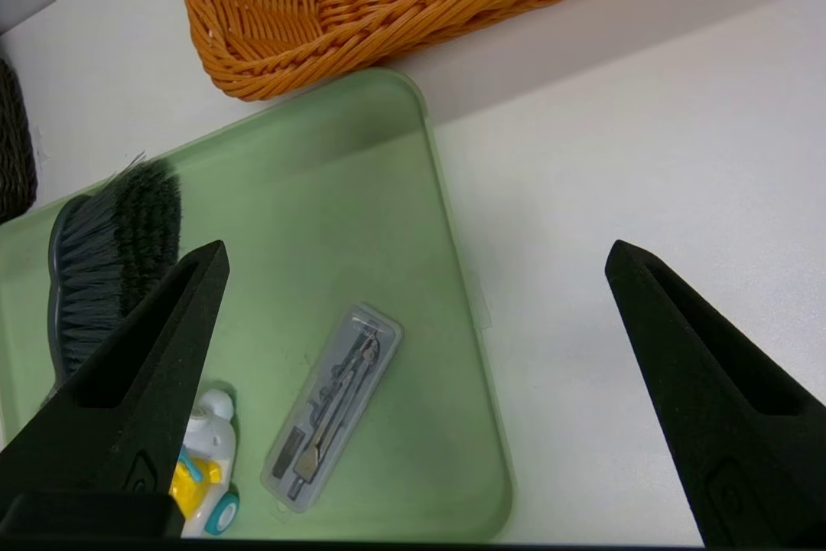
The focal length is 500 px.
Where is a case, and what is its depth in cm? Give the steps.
Pixel: (334, 406)
Opposite edges: (279, 501), (379, 312)
Size in the image = √((379 − 279)² + (501 − 312)²) = 214 px
True size ≈ 12.6 cm
Distance = focal length × true size ÷ size in the image = 500 × 12.6 ÷ 214 = 29.4 cm
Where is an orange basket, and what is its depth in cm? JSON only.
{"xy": [307, 46], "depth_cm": 21.0}
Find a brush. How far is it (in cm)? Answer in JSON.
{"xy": [108, 259], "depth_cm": 29.1}
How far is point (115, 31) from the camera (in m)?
0.371
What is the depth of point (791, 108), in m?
0.221
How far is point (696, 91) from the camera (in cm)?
23.5
